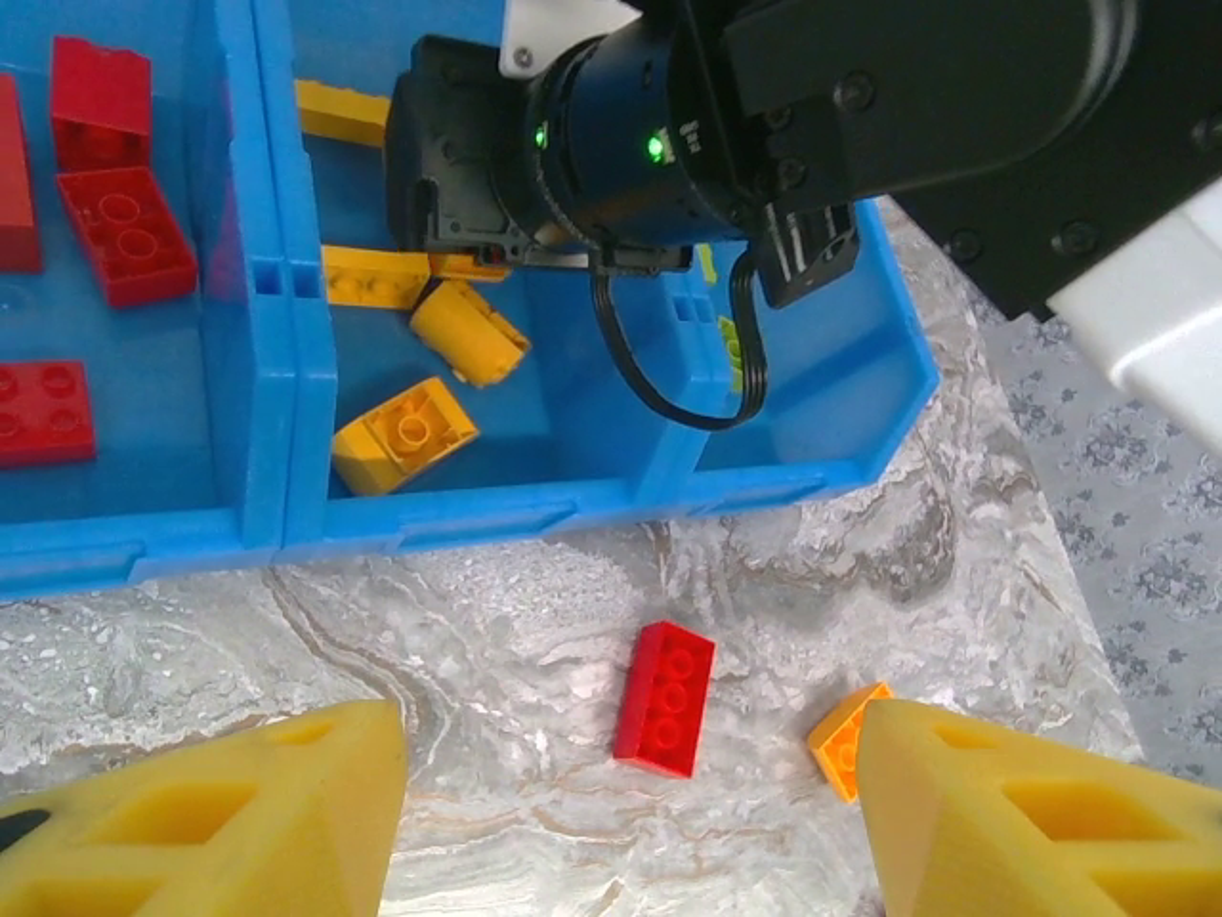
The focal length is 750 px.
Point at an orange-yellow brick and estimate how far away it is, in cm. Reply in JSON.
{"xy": [833, 740], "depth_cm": 38.4}
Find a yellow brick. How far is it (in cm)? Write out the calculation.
Location: (396, 440)
Opposite edges: (342, 475), (457, 403)
Size in the image = √((457 − 342)² + (475 − 403)²) = 136 px
Actual size ≈ 5.8 cm
Distance = focal length × actual size / size in the image = 750 × 5.8 / 136 = 32.0 cm
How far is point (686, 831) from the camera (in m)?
0.345
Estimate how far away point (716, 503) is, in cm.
36.1
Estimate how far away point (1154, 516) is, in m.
0.610
